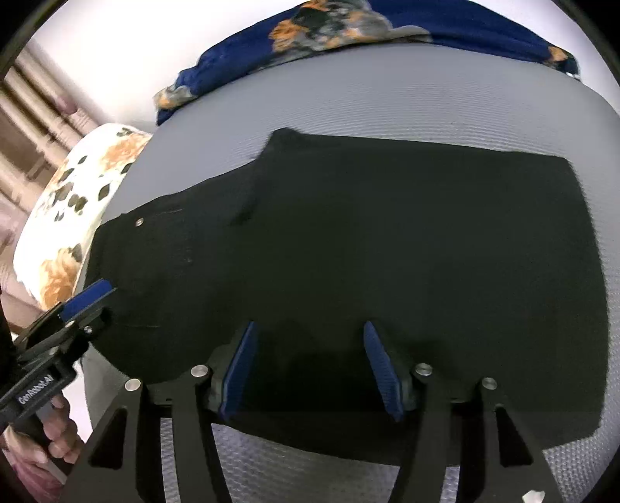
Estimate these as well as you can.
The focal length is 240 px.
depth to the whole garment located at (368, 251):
135 mm
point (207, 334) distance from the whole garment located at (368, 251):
115 mm
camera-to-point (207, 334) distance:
143 mm
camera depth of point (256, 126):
254 mm
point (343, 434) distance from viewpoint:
96 mm
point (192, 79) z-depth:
384 mm
